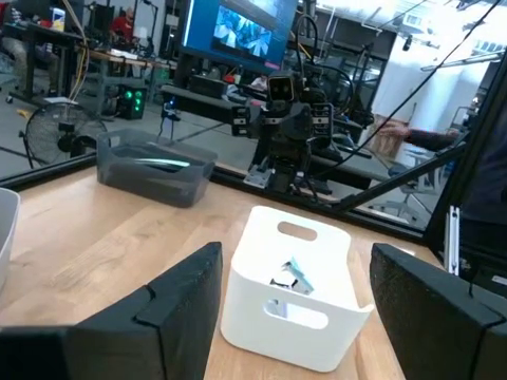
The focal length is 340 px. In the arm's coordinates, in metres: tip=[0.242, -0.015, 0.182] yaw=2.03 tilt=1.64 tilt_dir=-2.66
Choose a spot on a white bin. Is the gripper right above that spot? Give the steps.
White bin: at (307, 339)
Going straight down, the gripper lands: below the picture
Gap right in the picture ≈ 0.076 m
Gap up in the picture ≈ 0.167 m
Picture right, in the arm's axes = (cos(yaw), sin(yaw)) = (cos(2.03), sin(2.03)) = (-0.443, 0.896)
Picture up, in the arm's axes = (-sin(yaw), cos(yaw)) = (-0.896, -0.443)
Move = gap right × picture right + gap up × picture up = 0.076 × (-0.443, 0.896) + 0.167 × (-0.896, -0.443) = (-0.183, -0.006) m
Goal = tip + move = (0.242, -0.015) + (-0.183, -0.006) = (0.059, -0.021) m
Distance to move = √((-0.183)² + (-0.006)²) = 0.183 m
Lined up (within 0.02 m)? 0.183 ≥ 0.02, so no
